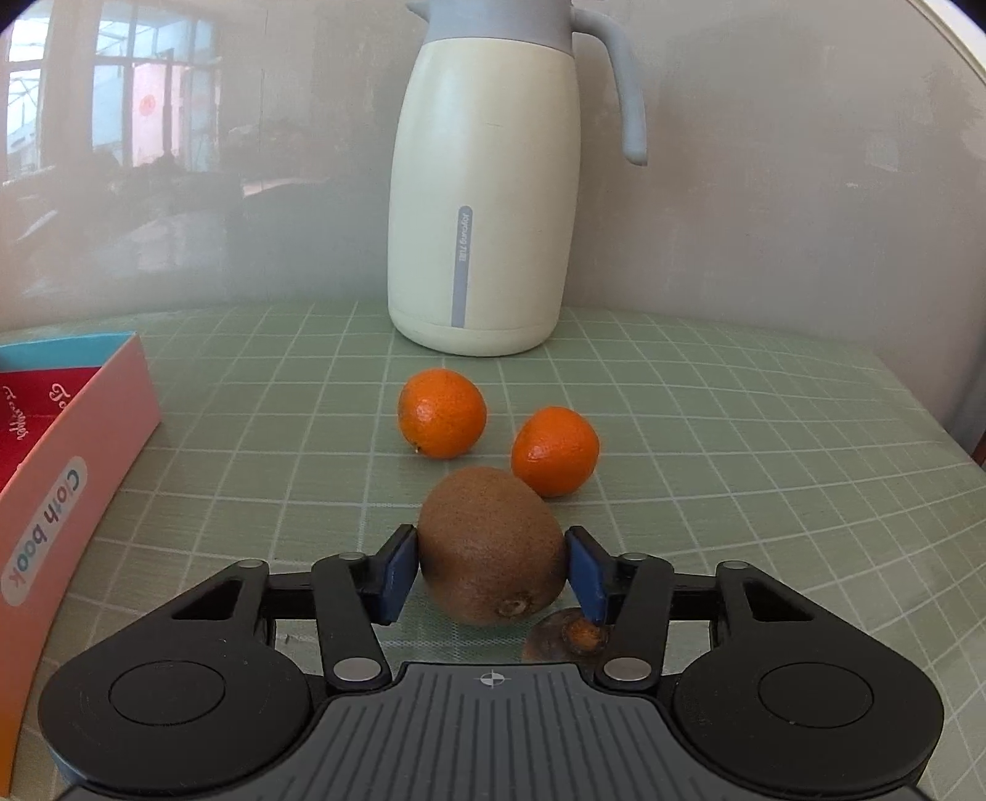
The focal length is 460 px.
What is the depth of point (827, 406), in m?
0.309
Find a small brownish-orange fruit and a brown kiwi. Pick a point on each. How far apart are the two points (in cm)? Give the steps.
Small brownish-orange fruit: pixel (564, 635), depth ≈ 12.2 cm
Brown kiwi: pixel (493, 546), depth ≈ 12.2 cm
Offset across the image ≈ 3.4 cm
Depth offset = 12.2 − 12.2 = 0.0 cm
Straight-line distance = √(offset across the image² + depth offset²) = √(3.4² + 0.0²) = 3.4 cm
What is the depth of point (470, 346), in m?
0.297
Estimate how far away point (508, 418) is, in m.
0.255
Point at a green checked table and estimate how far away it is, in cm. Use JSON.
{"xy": [740, 444], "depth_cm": 25.5}
